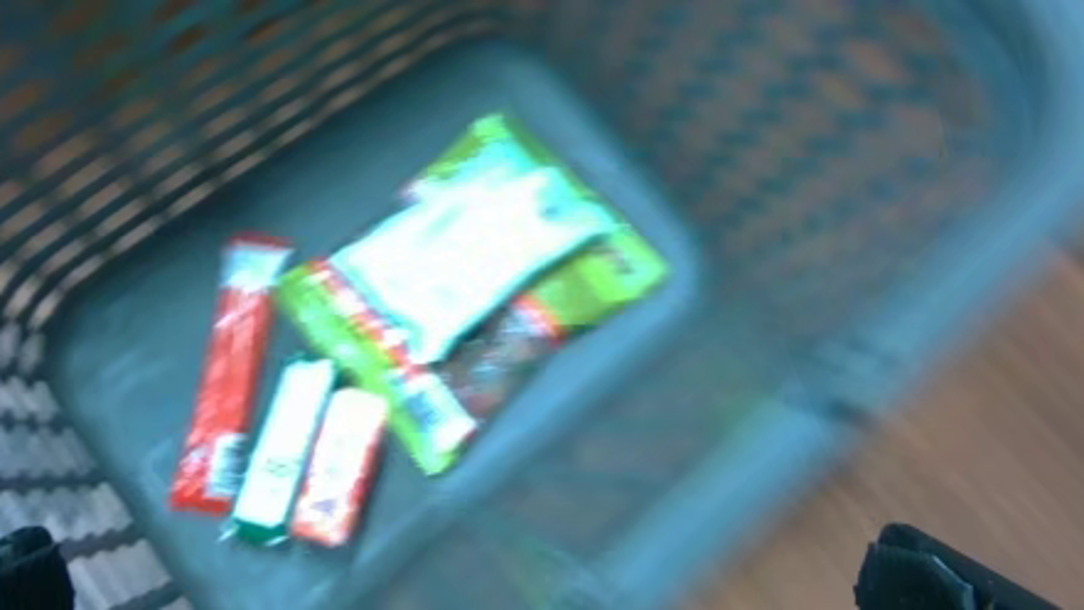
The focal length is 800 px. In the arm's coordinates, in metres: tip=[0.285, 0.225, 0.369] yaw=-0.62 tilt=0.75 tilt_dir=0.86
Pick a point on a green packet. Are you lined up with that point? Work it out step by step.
Green packet: pixel (448, 394)
Spot straight below the gripper: (411, 532)
Gap right in the picture ≈ 0.017 m
Gap up in the picture ≈ 0.072 m
Picture right, in the arm's axes = (cos(yaw), sin(yaw)) = (cos(-0.62), sin(-0.62)) = (0.814, -0.581)
Picture up, in the arm's axes = (-sin(yaw), cos(yaw)) = (0.581, 0.814)
Move = gap right × picture right + gap up × picture up = 0.017 × (0.814, -0.581) + 0.072 × (0.581, 0.814) = (0.056, 0.049) m
Target = tip + move = (0.285, 0.225) + (0.056, 0.049) = (0.341, 0.274) m
Distance to move = √(0.056² + 0.049²) = 0.074 m
Lined up (within 0.02 m)? 0.074 ≥ 0.02, so no
